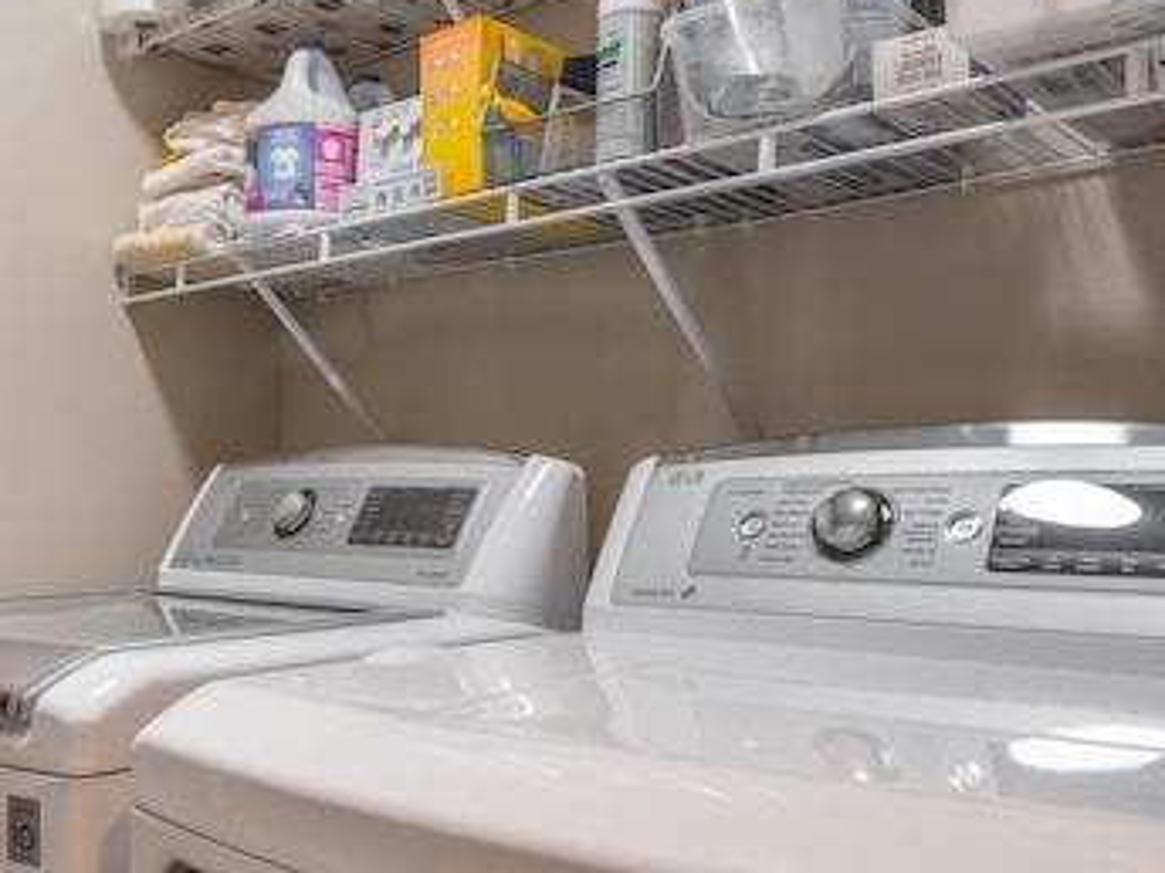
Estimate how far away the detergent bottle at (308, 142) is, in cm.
152.3
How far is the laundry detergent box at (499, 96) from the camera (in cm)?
135.8
